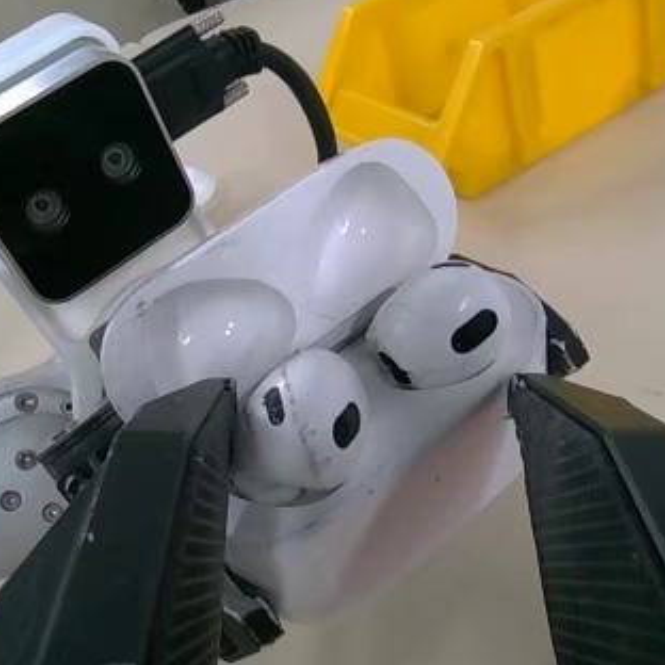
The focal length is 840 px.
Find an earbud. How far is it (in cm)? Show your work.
Pixel: (435, 335)
Edges: (379, 359), (505, 296)
Size in pixels = sqrt((505 - 379)^2 + (359 - 296)^2) = 141 px
Physical size ≈ 1.8 cm
Depth = focal length * physical size / size in pixels = 840 * 1.8 / 141 = 10.7 cm
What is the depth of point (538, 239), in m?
0.370
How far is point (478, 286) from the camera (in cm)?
10.9
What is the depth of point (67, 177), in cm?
15.8
